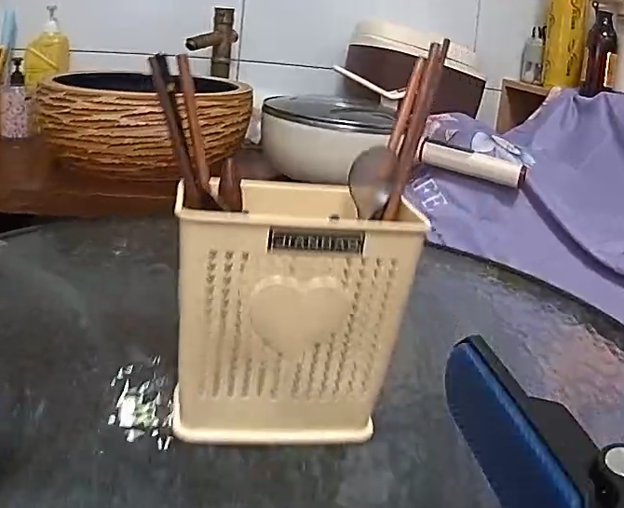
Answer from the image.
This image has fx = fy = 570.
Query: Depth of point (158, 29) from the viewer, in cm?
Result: The depth is 114.9 centimetres.
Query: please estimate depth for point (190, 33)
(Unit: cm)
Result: It's roughly 117.1 centimetres from the lens.
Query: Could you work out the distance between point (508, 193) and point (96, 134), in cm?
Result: roughly 66.6 centimetres
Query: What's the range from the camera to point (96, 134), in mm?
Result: 807 millimetres from the camera.
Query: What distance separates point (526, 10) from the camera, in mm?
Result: 1354 millimetres.
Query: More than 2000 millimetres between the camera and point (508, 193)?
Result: no
